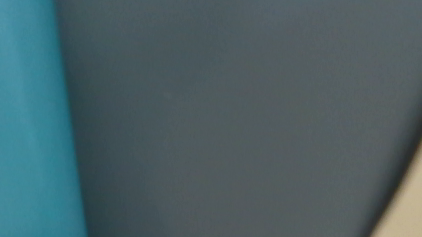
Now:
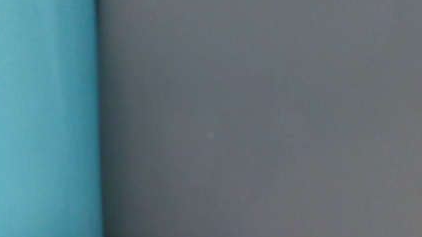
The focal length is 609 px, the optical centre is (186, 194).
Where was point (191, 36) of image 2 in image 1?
out of view
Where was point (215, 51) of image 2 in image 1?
out of view
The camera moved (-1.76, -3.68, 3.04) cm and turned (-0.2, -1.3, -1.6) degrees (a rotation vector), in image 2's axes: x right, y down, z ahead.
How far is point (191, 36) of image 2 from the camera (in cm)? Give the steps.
In image 1: out of view, so can't triangulate
Depth ≈ 9.2 cm
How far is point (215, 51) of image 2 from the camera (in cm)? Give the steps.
In image 1: out of view, so can't triangulate
Depth ≈ 9.3 cm
